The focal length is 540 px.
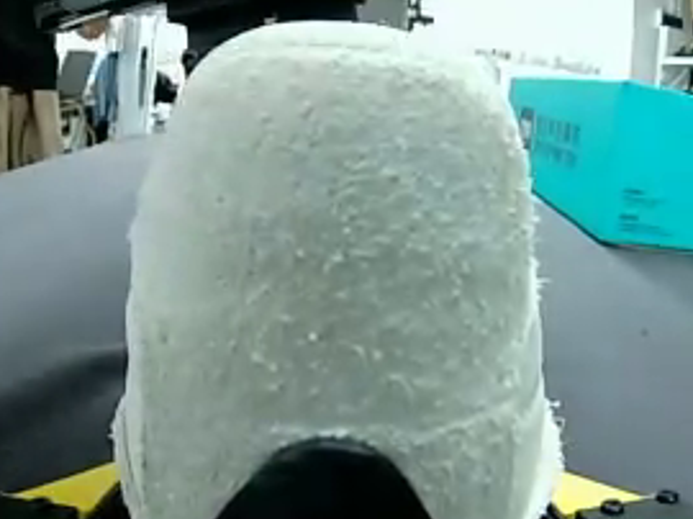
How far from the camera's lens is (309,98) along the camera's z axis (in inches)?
2.64

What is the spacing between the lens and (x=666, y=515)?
2.74 inches

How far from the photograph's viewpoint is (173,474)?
2.74 inches

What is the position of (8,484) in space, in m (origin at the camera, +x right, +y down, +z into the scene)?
(-0.100, 0.067, 0.128)

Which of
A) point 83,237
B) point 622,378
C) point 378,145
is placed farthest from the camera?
point 83,237

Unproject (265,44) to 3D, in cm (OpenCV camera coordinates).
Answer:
(-1.1, -2.9, 7.0)

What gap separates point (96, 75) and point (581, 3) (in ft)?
13.247

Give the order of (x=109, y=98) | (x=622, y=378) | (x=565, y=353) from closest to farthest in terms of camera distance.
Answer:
(x=622, y=378) < (x=565, y=353) < (x=109, y=98)

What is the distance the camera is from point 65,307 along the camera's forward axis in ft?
0.807

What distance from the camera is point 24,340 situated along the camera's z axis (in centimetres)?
21.0

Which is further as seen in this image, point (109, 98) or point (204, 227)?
point (109, 98)

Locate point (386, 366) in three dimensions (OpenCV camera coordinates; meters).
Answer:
(0.005, 0.013, 0.067)

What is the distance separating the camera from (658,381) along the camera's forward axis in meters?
0.214

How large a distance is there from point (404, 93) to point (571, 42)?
4951 millimetres

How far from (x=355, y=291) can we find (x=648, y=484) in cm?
14.8

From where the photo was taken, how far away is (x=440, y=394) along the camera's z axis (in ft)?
0.225

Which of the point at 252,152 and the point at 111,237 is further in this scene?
the point at 111,237

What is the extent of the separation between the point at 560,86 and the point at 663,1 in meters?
4.963

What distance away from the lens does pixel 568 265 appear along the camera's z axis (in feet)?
1.186

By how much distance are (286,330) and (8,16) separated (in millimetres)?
1409

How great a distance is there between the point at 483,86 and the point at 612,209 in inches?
15.68

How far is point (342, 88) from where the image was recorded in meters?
0.067

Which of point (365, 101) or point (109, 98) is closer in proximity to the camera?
point (365, 101)
